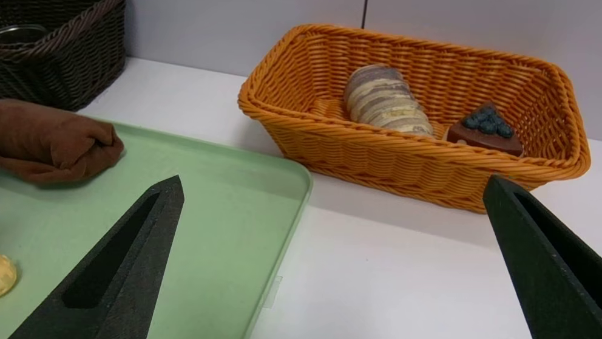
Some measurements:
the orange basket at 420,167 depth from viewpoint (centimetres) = 34.5
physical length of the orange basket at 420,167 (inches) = 11.7
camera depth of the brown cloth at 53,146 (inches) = 13.9
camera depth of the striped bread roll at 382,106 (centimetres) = 40.0
